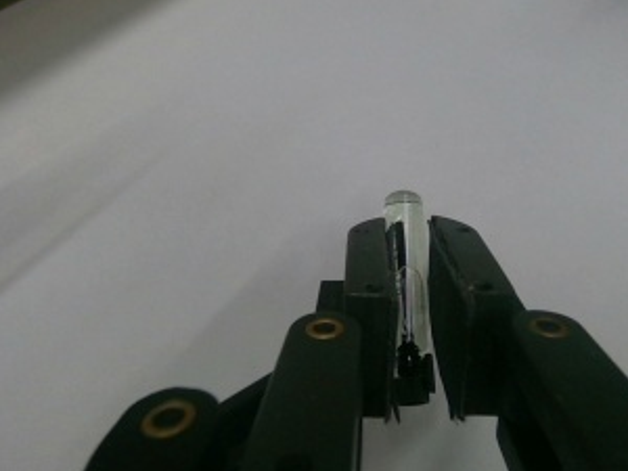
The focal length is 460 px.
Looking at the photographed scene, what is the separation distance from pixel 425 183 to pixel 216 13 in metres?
0.120

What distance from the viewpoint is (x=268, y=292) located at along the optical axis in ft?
0.434

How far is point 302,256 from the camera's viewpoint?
138 mm

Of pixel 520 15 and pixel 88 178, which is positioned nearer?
pixel 88 178

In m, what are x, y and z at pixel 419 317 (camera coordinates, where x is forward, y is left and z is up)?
(0.088, -0.021, -0.016)

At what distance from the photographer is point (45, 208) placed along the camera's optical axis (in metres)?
0.149

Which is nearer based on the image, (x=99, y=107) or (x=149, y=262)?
(x=149, y=262)

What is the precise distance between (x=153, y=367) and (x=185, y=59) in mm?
119

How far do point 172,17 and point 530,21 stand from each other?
0.156 meters

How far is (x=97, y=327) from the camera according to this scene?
0.423 feet

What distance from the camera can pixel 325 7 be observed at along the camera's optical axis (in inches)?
7.82

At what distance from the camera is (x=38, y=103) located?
0.172 meters

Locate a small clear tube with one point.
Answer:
(409, 254)

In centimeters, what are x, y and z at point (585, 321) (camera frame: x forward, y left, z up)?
(12.4, -7.9, -2.5)

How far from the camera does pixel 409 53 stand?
18.3cm

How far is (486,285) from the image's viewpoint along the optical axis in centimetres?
7.6
